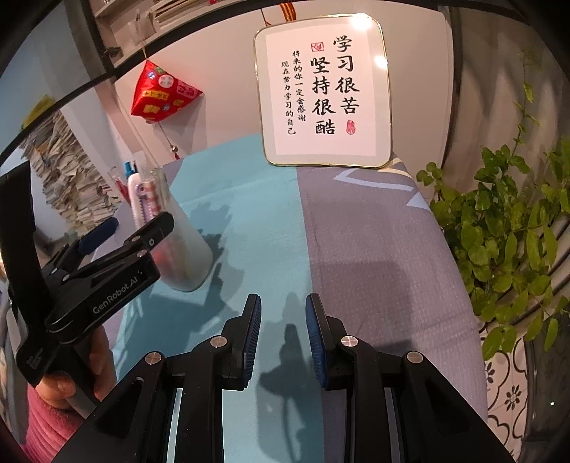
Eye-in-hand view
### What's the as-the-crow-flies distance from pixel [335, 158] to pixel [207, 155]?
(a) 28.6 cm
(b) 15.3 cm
a

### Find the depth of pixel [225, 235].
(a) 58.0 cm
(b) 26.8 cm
b

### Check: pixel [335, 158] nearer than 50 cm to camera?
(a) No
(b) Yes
b

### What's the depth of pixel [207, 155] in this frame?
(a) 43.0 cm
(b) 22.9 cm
a

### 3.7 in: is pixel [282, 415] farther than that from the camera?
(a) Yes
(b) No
a

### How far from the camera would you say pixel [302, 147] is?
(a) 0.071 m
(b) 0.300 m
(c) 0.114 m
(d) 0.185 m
b

